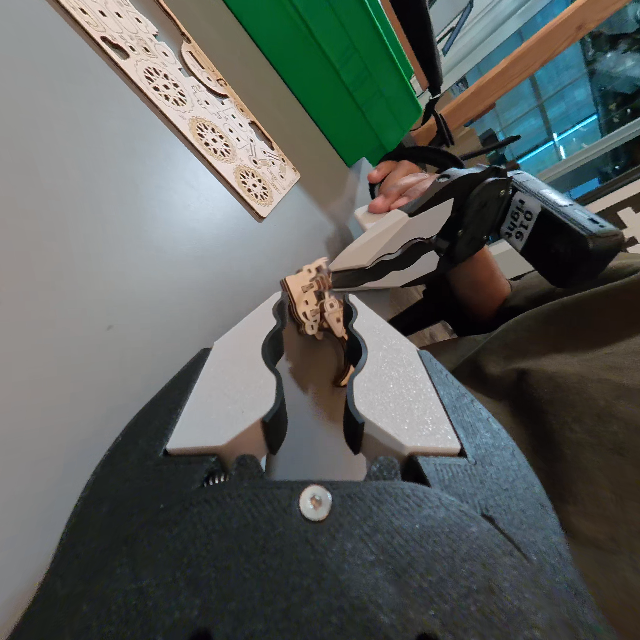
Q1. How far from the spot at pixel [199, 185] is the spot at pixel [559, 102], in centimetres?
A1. Roughly 618.2 cm.

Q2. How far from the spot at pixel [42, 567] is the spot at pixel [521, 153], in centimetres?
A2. Roughly 625.1 cm.

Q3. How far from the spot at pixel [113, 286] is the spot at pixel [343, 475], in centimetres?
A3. Roughly 16.1 cm.

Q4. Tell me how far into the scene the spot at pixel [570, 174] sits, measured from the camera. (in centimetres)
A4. Approximately 330.6 cm.

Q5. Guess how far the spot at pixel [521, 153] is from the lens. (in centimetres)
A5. It's about 446.5 cm away.

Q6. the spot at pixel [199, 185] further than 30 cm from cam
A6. No.

